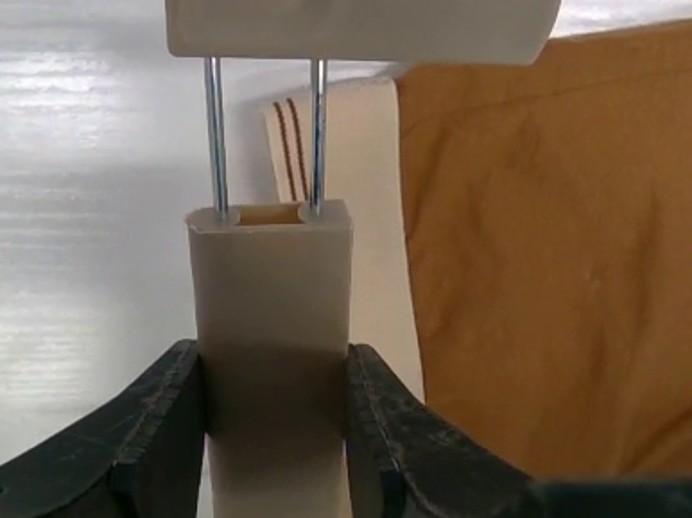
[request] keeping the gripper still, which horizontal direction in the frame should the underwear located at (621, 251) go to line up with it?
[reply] left
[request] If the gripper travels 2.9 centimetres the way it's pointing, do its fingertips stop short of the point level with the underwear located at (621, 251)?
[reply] yes
